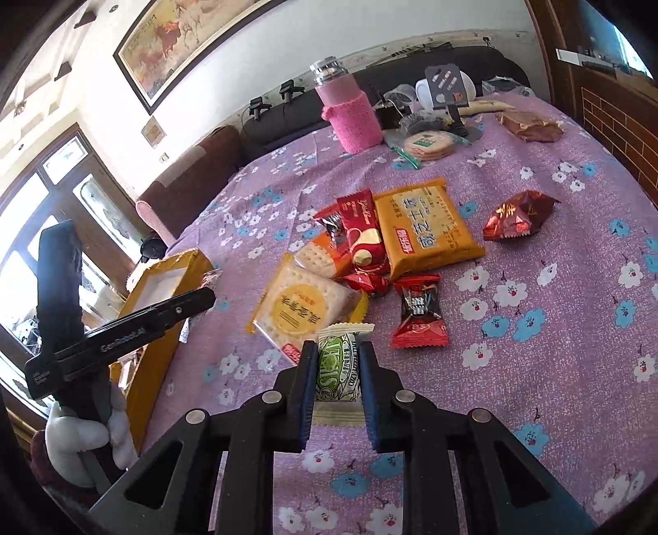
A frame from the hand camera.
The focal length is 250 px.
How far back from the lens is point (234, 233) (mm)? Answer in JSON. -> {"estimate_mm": 414}
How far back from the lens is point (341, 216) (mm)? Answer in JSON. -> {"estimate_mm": 229}
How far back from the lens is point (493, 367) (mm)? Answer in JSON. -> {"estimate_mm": 128}
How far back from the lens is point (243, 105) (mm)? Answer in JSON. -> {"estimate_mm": 1494}
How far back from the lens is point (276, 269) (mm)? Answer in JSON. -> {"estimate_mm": 288}
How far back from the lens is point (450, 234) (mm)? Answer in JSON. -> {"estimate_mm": 183}
